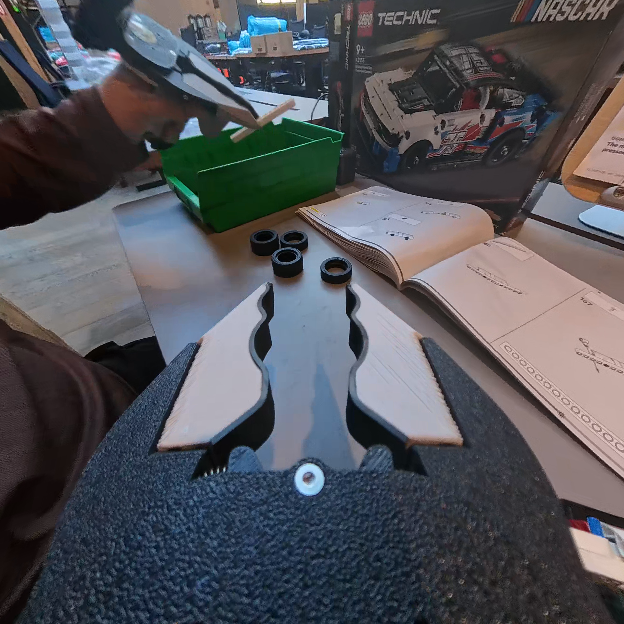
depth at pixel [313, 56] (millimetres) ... 2687
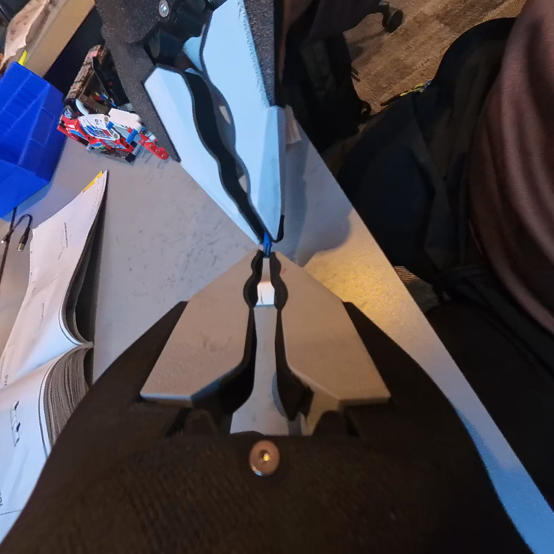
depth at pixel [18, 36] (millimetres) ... 535
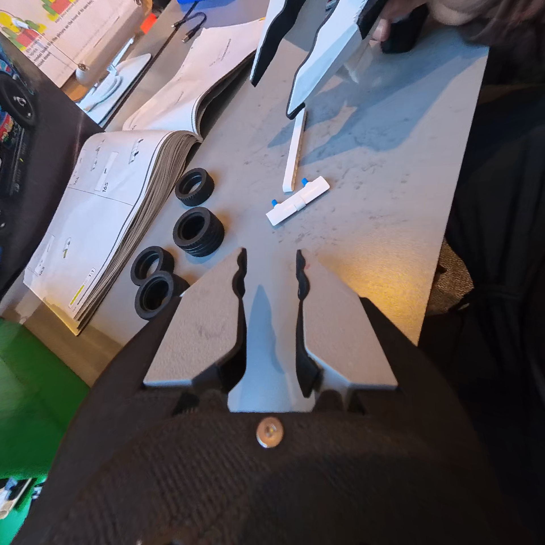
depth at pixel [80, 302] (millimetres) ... 238
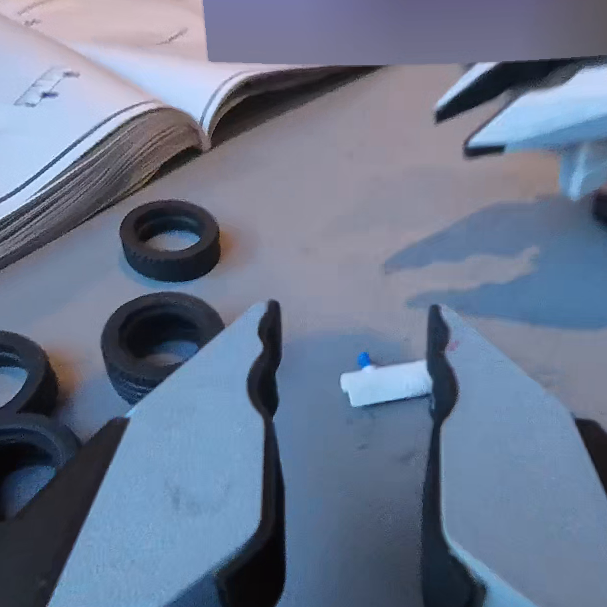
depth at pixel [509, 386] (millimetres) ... 96
